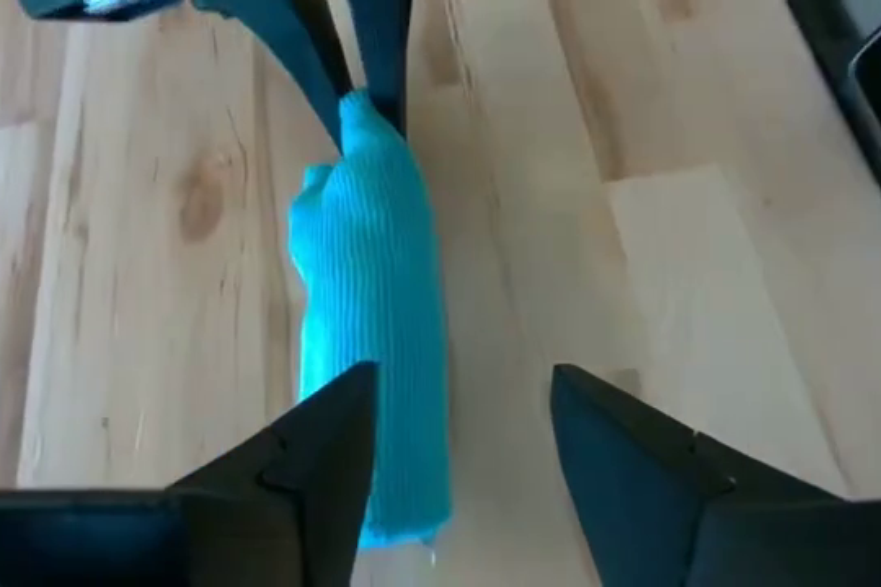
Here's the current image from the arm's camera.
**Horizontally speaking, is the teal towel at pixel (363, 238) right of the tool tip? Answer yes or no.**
No.

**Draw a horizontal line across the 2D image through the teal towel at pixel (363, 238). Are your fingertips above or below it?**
Below.

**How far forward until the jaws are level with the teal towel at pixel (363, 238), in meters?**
About 0.041 m.

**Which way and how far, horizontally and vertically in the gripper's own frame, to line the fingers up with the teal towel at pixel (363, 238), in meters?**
0.027 m left; 0.022 m up.

